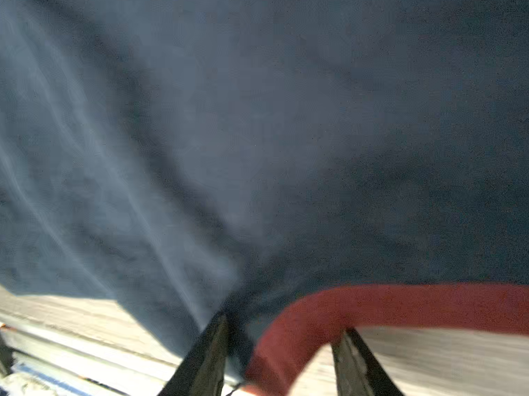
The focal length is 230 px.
The distance from the fingertips to the navy cloth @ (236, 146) is 6.7cm.
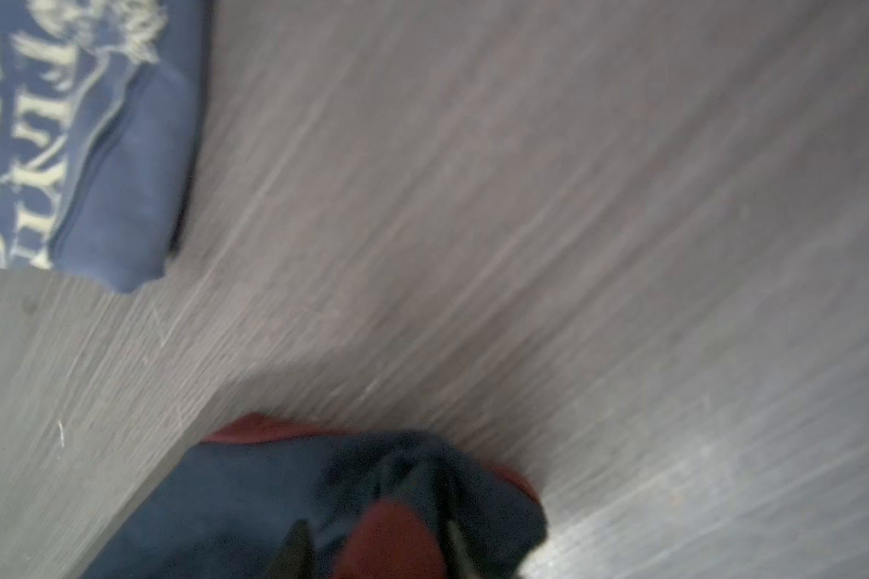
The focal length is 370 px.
The distance from the fingertips to the cloth @ (40, 97) is 16.1cm.
